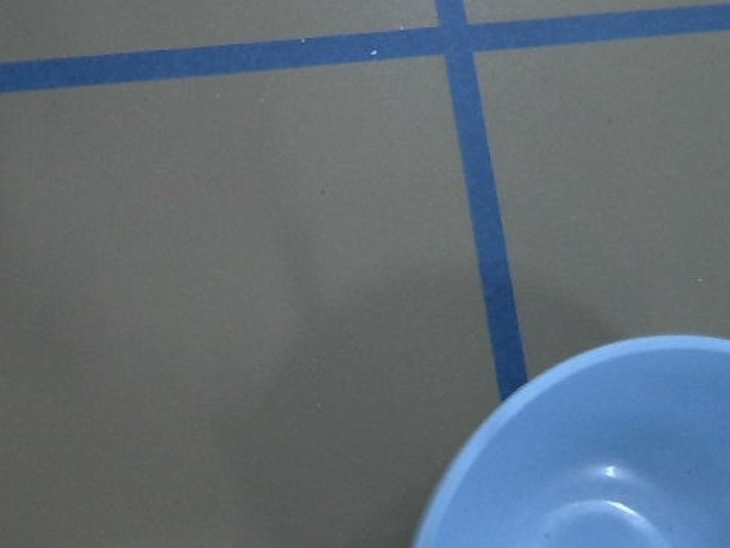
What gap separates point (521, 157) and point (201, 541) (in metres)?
0.16

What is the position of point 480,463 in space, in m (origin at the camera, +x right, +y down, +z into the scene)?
(0.030, 0.049, 0.192)

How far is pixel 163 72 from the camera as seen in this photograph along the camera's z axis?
24.9cm

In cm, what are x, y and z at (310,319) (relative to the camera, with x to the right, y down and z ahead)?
(-1.7, 1.4, 23.8)

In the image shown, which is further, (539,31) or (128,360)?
(539,31)

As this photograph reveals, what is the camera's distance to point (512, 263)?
0.797 ft

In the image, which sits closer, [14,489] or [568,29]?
[14,489]

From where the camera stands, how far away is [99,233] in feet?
0.79

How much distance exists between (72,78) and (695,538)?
0.24m

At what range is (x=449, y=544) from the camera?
0.19 m

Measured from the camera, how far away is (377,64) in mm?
252

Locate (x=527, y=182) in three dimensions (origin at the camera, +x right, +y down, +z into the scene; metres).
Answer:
(0.055, -0.031, 0.248)

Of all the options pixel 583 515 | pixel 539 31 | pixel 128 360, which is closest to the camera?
pixel 583 515

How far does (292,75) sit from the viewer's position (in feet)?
0.82

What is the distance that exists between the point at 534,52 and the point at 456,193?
59 millimetres

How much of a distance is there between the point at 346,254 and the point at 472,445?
0.274 feet

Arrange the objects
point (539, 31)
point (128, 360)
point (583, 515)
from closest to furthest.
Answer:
1. point (583, 515)
2. point (128, 360)
3. point (539, 31)

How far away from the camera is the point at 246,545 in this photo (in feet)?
0.74

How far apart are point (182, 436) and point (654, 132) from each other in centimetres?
18.6

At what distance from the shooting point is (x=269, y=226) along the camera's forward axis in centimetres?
24.2

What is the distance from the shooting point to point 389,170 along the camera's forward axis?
0.25 m

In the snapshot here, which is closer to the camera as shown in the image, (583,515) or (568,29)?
(583,515)

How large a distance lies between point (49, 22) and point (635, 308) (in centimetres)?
21.6
